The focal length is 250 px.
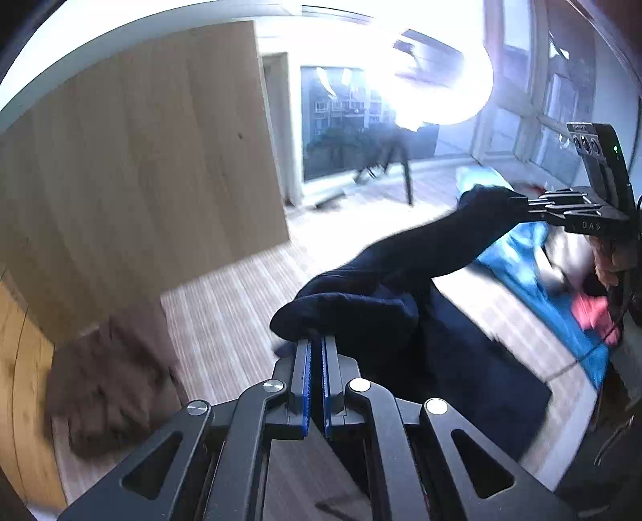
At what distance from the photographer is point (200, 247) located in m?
0.34

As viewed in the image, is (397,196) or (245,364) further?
(397,196)

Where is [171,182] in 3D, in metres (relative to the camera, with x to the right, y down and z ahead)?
(-0.191, -0.115, 0.266)

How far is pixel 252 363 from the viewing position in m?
0.27

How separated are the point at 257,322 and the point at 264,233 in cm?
15.0

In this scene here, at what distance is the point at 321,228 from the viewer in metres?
0.44

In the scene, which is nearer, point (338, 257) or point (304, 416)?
point (304, 416)

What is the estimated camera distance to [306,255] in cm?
39.0

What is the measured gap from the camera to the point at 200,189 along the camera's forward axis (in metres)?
0.30

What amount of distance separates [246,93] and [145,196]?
0.18 meters

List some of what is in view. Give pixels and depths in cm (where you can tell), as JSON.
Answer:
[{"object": "pale striped tabletop", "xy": [225, 313], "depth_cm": 31.1}, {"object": "dark navy garment", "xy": [401, 280]}]

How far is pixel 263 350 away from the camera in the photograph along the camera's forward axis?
279 millimetres

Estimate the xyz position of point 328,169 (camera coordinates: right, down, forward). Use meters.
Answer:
(0.025, -0.246, 0.565)

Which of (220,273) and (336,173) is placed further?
(336,173)

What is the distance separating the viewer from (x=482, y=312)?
11.92 inches

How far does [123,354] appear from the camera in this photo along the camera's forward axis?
8.01 inches

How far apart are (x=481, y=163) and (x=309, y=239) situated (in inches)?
34.73

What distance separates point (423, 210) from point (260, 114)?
376 mm
